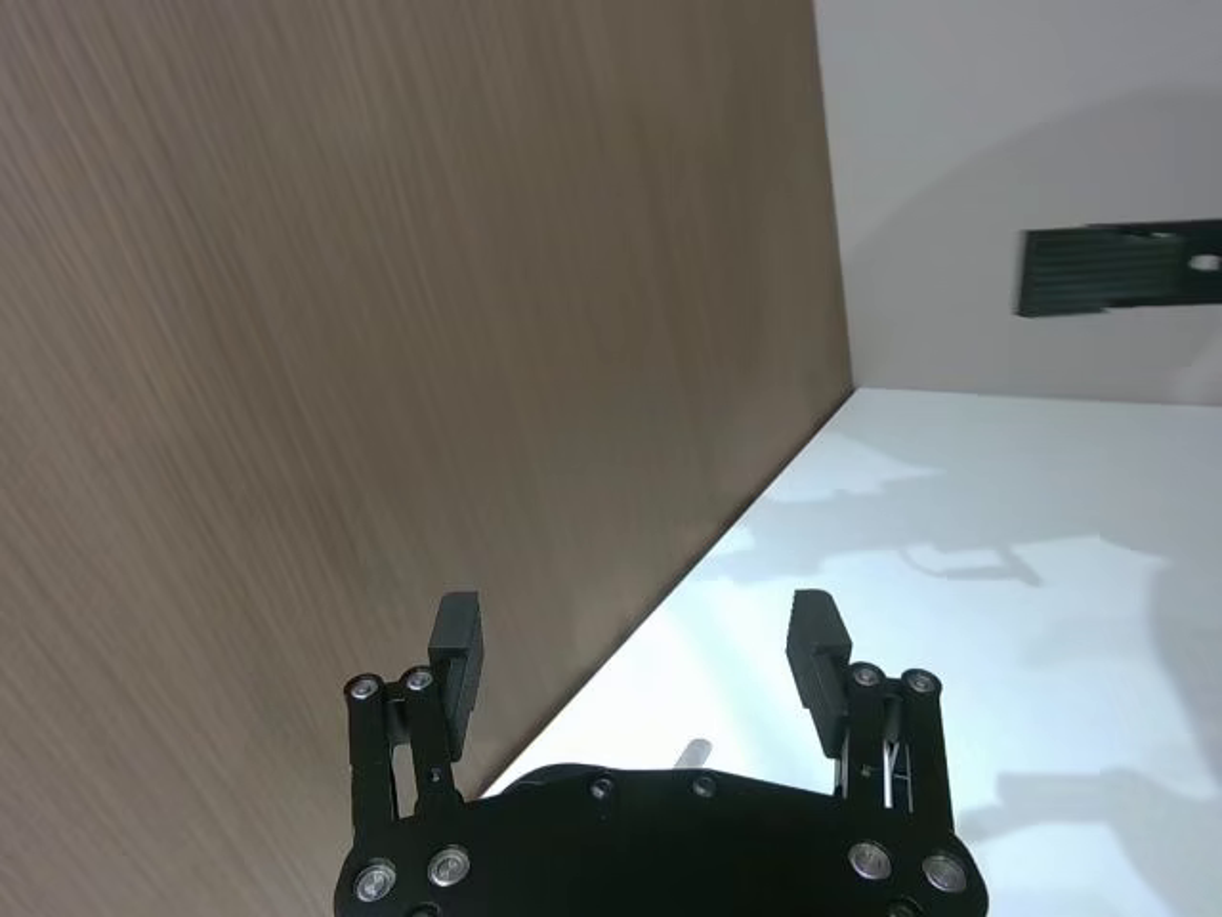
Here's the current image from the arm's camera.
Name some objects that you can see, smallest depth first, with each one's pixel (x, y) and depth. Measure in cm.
small gray object: [946, 874], 10.3 cm
small gray object: [377, 881], 10.6 cm
small gray object: [869, 860], 10.6 cm
small gray object: [449, 866], 10.7 cm
small gray object: [703, 786], 11.8 cm
small gray object: [699, 749], 43.0 cm

